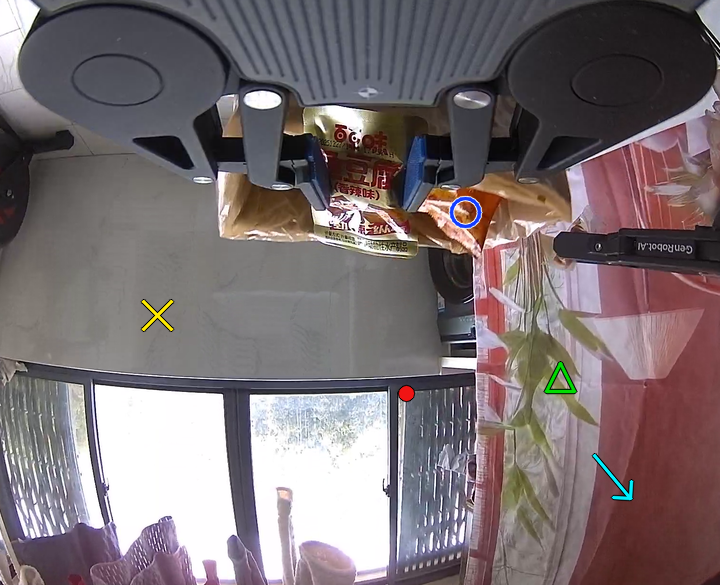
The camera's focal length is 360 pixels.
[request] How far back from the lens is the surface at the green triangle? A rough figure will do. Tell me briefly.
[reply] 0.7m from the camera.
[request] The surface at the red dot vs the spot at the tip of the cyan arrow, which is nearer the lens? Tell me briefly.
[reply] The spot at the tip of the cyan arrow sits closer.
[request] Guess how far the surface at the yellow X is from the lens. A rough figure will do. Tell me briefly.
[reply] Depth: 1.3m.
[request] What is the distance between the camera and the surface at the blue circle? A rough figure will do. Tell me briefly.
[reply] About 0.3m.
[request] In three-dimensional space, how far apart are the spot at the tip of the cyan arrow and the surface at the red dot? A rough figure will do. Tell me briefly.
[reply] Around 1.3m.
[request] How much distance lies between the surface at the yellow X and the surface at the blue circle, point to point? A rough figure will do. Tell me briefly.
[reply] approx 1.4m
